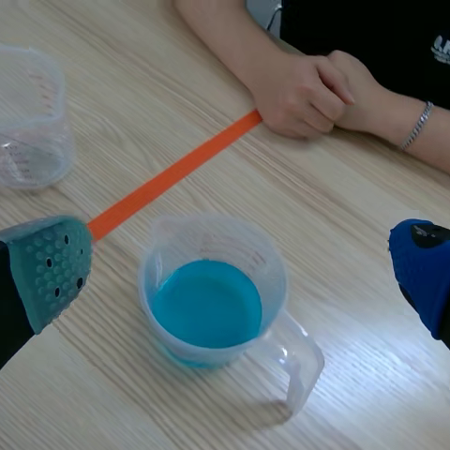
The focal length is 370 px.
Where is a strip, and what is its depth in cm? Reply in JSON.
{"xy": [101, 225], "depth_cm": 32.2}
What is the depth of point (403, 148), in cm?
45.1
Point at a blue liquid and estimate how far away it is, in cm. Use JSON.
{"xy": [207, 304], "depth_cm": 28.4}
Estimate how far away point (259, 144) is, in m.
0.421
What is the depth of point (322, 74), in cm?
40.3
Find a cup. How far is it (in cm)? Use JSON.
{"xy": [20, 133], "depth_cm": 26.3}
